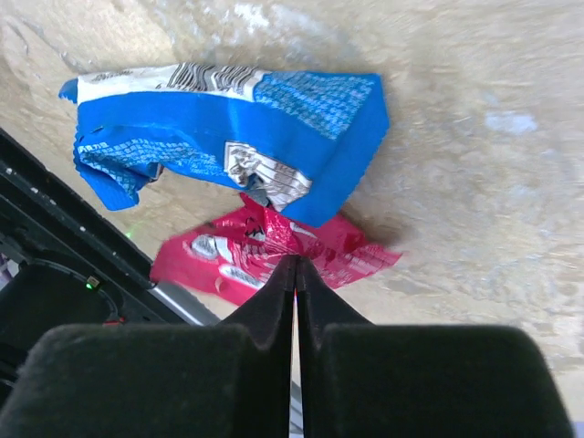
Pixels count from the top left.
Left or right of the claw is the pink-red packet at (228, 255)? Answer in JSON. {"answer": "left"}
Estimate the straight-line distance from the gripper tips to the blue packet at (293, 139). [cm] Answer in JSON. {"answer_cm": 5.9}
Please estimate how far the pink-red packet at (228, 255) lies ahead of the gripper tips along its pointing axis. [cm] Answer in JSON. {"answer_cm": 1.0}
